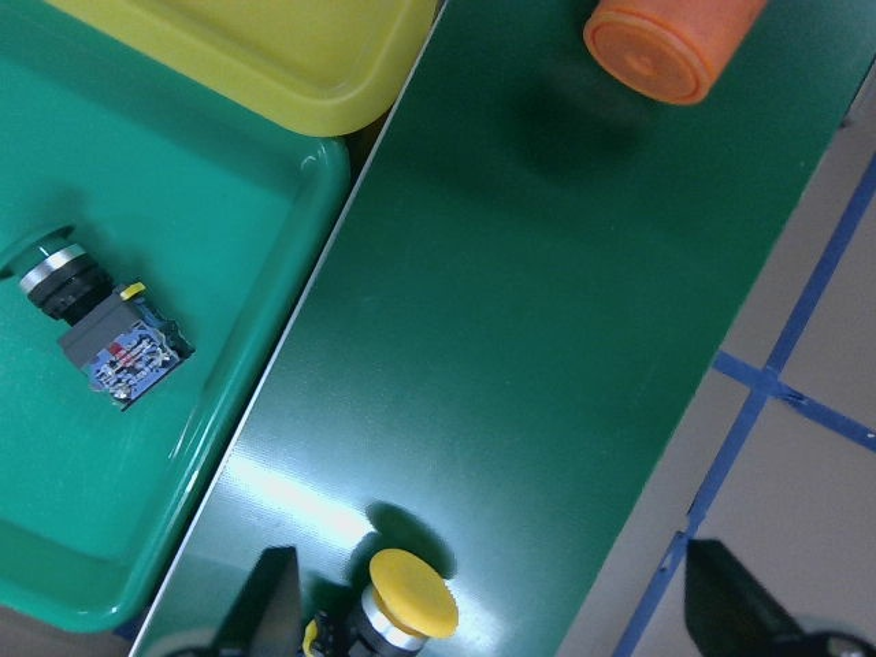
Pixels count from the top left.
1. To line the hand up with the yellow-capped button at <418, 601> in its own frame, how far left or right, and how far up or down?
Left 2.0 centimetres / down 4.6 centimetres
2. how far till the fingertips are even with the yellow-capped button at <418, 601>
About 6.1 centimetres
